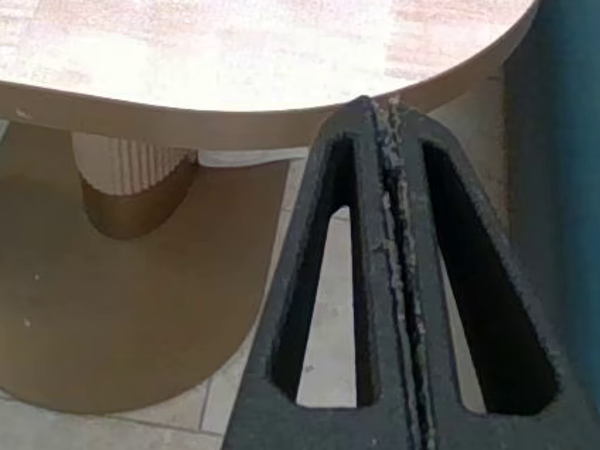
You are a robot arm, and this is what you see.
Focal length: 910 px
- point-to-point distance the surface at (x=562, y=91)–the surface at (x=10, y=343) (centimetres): 63.9
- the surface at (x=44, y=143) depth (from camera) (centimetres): 117.8
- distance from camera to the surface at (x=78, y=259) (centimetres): 106.9
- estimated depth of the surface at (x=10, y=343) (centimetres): 100.3
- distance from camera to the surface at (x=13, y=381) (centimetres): 97.6
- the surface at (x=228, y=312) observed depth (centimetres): 103.5
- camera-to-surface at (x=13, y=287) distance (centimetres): 104.3
